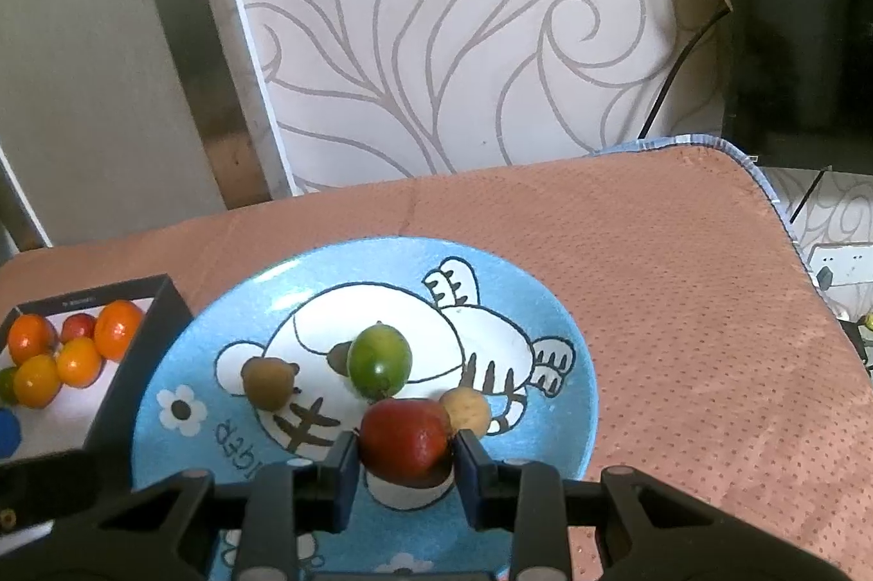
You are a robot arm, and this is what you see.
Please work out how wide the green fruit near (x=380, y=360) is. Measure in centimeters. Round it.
Around 3 cm.

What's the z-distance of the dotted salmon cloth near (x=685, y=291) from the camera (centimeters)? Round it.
Around 25 cm.

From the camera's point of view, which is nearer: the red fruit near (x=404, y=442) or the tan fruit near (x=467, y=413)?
The red fruit.

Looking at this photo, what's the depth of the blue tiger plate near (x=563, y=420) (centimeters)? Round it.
Around 18 cm.

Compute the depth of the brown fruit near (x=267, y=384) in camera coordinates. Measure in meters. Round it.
Around 0.22 m.

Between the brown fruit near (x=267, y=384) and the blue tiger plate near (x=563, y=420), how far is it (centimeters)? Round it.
Around 13 cm.

